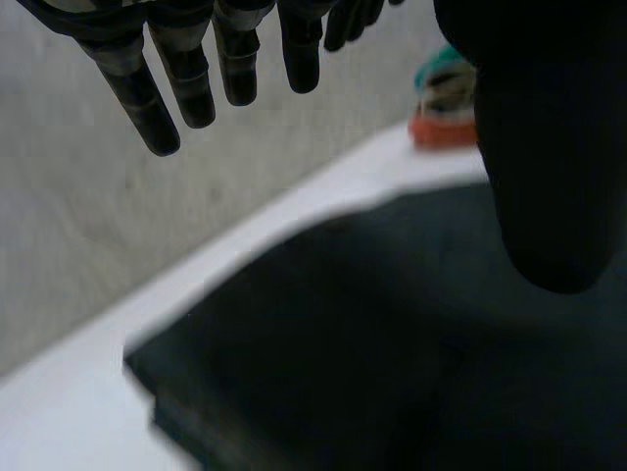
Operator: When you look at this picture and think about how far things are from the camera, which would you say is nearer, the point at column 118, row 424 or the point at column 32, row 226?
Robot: Between the point at column 118, row 424 and the point at column 32, row 226, the one closer to the camera is the point at column 118, row 424.
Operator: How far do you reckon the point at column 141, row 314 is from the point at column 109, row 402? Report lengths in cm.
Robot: A string stretched from the point at column 141, row 314 to the point at column 109, row 402 would measure 17.9 cm.
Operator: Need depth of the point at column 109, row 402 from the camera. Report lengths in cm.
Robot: Looking through the camera, the point at column 109, row 402 is about 32.7 cm away.
